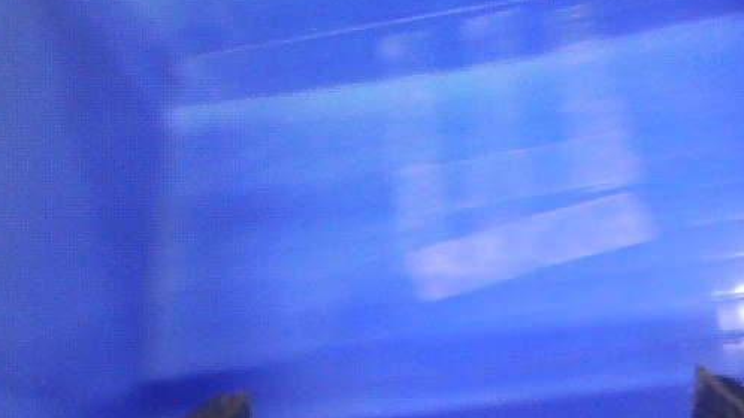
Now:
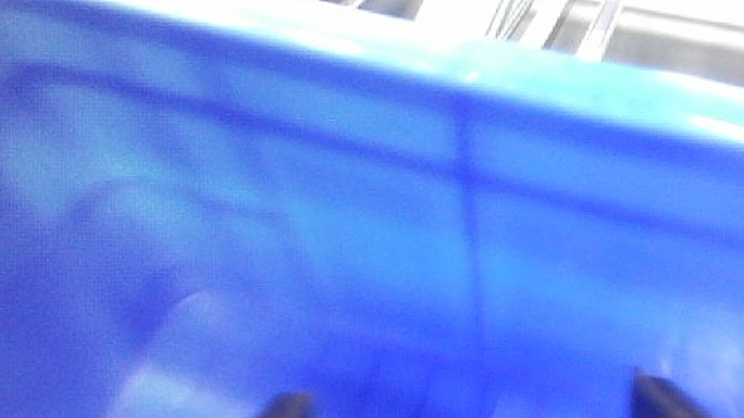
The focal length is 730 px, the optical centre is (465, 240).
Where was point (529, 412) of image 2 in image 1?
[420, 28]
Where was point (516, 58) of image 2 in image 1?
out of view
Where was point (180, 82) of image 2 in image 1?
out of view
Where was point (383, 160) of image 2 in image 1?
out of view
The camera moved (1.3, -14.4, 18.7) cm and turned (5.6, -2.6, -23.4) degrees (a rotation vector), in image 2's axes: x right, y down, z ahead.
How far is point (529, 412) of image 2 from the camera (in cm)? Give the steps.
Match in image 1: (420, 28)
Lens distortion: small
Corrected for the turn = (420, 28) rotated by (-5.6, 2.6, 23.4) degrees = (525, 108)
Parallax in y = 108 - 412 = -304 px
Pixels from centre = 108 - 240 = -132 px
Depth = (focal length · move down - pixels from centre · move ahead) / parallax = (730 · (-14.4) - (-132) · 18.7) / (-304) = (-10512 - (-2468.4)) / (-304) = -8043.6 / (-304) = 26.5 cm
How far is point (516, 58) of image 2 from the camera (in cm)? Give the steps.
Match in image 1: out of view, so can't triangulate
Depth ≈ 15.5 cm
